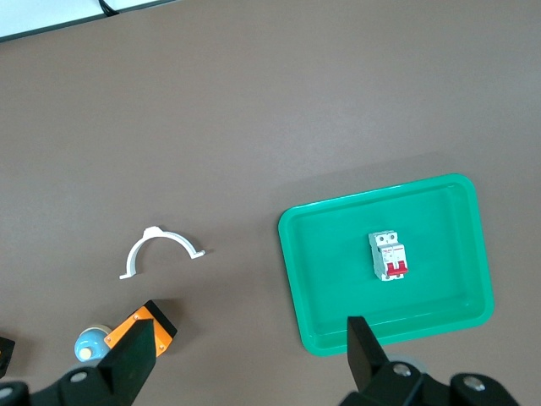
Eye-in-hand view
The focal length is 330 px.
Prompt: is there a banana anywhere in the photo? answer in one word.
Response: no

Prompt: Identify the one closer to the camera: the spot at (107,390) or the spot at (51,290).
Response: spot at (107,390)

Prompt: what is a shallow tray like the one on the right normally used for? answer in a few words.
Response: holding or carrying small items

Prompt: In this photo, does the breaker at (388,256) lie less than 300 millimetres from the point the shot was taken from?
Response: Nope.

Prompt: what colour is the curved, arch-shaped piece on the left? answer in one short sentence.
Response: the curved piece is white.

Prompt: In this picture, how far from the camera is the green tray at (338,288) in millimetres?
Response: 580

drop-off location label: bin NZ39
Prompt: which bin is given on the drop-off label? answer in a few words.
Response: bin NZ39

